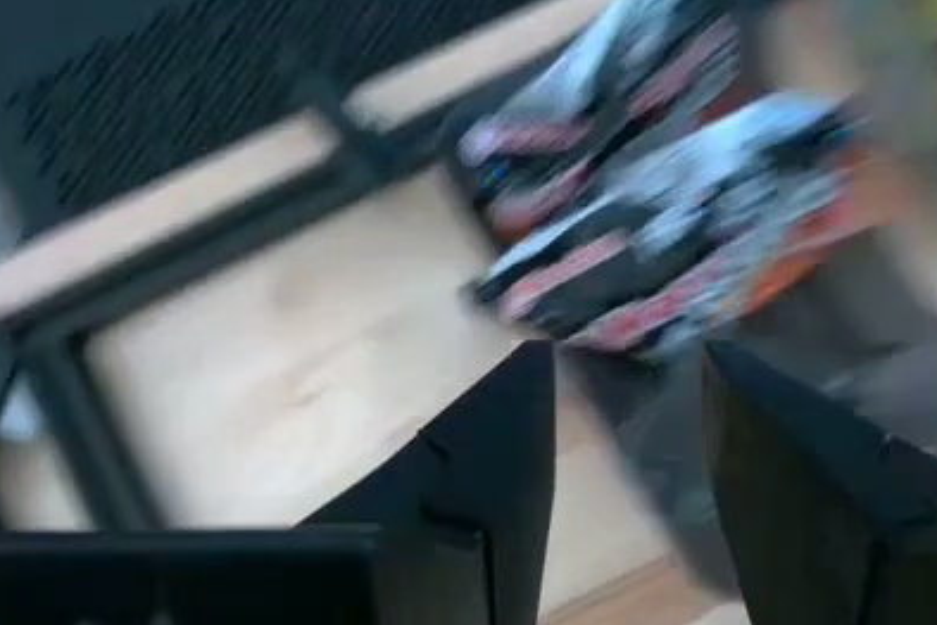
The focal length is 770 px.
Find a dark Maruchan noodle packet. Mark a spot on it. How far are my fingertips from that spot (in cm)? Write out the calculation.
Where the fingertips would meet: at (627, 377), depth ~ 11.0 cm
Dark Maruchan noodle packet: at (700, 226), depth ~ 23.9 cm
Forward = object depth - fingertip depth = 23.9 - 11.0 = 12.9 cm
Right of the fingertips ~ 3.5 cm
Down from the fingertips ~ -2.4 cm
Straight-line distance = sqrt(forward**2 + right**2 + down**2) = sqrt(12.9**2 + 3.5**2 + (-2.4)**2) = 13.6 cm
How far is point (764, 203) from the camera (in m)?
0.239
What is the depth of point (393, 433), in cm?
32.3
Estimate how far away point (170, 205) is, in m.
0.320
